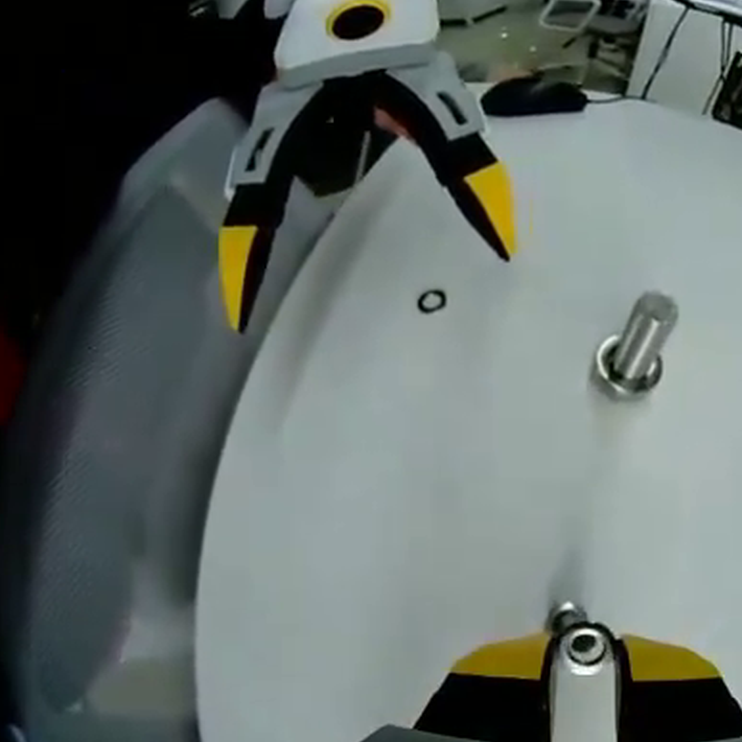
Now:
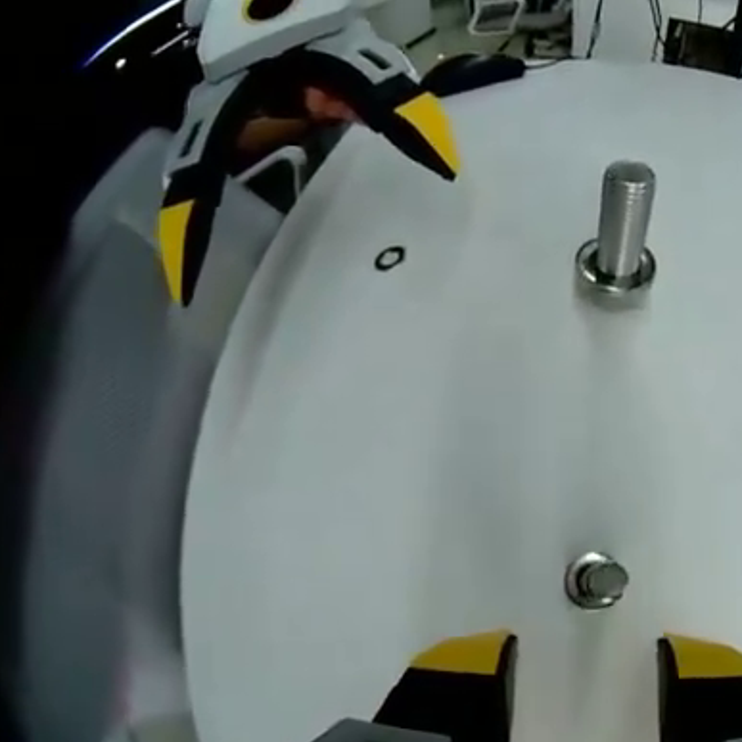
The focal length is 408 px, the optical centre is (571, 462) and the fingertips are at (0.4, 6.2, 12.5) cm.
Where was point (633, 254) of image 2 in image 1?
[644, 363]
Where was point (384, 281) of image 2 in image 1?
[424, 324]
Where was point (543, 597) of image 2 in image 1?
[527, 627]
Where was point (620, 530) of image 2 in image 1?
[593, 587]
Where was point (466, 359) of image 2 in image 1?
[491, 422]
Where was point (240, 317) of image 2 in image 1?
[282, 316]
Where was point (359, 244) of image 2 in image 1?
[404, 277]
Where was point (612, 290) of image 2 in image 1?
[619, 390]
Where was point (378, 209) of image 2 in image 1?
[425, 243]
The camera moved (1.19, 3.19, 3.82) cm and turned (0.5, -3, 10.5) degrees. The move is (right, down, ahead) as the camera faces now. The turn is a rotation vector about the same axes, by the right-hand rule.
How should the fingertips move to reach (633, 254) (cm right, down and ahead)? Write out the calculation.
In image 1: (644, 363)
Lens distortion: too large to triangulate
Estimated depth ≈ 14.6 cm
Right of the camera ≈ 2.5 cm
Down from the camera ≈ -8.3 cm
Offset = (right, down, depth) − fingertips = (2.5, -8.3, 14.6) − (0.4, 6.2, 12.5) = (2.1, -14.5, 2.1) cm
Between the fingers? no
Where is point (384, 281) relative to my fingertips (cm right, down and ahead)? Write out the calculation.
In image 1: (424, 324)
Lens distortion: too large to triangulate
Estimated depth ≈ 17.9 cm
Right of the camera ≈ -9.6 cm
Down from the camera ≈ -9.3 cm
Offset = (right, down, depth) − fingertips = (-9.6, -9.3, 17.9) − (0.4, 6.2, 12.5) = (-10.0, -15.5, 5.4) cm
Between the fingers? no
